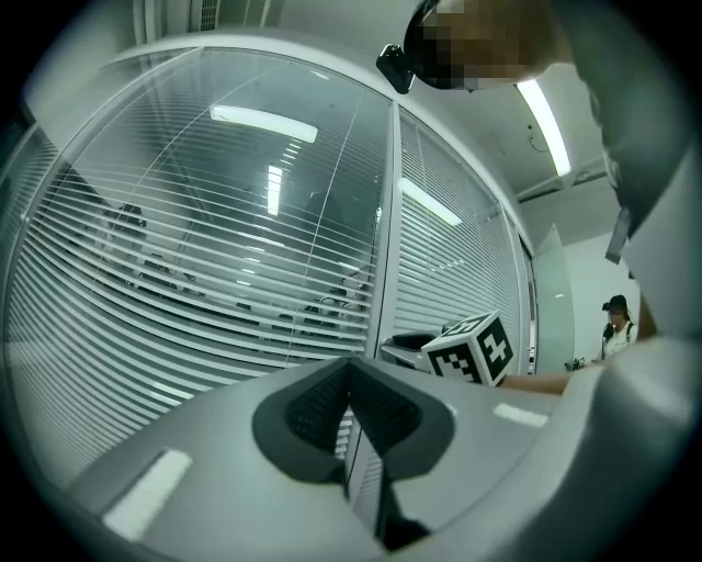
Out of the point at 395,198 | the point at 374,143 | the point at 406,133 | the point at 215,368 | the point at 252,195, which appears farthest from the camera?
the point at 406,133

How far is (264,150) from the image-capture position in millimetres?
305

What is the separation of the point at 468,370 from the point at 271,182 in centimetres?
44.5

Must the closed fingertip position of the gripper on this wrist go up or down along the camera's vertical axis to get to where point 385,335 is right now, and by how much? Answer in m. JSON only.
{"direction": "down", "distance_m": 0.058}

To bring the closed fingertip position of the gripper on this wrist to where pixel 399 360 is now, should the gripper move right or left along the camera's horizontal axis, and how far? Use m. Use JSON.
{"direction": "right", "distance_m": 0.066}

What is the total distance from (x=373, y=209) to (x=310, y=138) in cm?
26.7

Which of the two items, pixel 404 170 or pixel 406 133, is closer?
pixel 404 170

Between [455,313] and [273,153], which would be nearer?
[273,153]

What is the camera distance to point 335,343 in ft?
0.99

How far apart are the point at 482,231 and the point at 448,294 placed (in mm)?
542

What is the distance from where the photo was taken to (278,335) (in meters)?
0.26

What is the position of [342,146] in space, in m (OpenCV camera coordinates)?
(-0.026, -0.392, 0.412)

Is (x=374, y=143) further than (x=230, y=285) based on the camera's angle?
Yes

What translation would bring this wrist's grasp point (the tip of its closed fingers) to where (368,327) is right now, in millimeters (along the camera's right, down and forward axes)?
(26, 48, 228)

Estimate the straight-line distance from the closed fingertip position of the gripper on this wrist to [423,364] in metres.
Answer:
0.13

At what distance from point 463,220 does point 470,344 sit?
72.2 cm

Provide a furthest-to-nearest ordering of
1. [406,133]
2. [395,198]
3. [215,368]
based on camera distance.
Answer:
[406,133] → [395,198] → [215,368]

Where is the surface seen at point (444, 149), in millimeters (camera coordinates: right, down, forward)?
(580, -807, 795)

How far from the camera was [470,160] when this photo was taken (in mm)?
937

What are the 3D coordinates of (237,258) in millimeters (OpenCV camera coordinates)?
(-194, -35, 249)

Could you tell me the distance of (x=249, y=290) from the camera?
25.2 cm

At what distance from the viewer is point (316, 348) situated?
0.29 m

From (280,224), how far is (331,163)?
23.3 cm

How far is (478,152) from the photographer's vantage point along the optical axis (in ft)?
3.82

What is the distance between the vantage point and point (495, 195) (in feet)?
3.27

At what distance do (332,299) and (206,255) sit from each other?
9.65 inches

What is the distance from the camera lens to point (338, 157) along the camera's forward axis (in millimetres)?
395
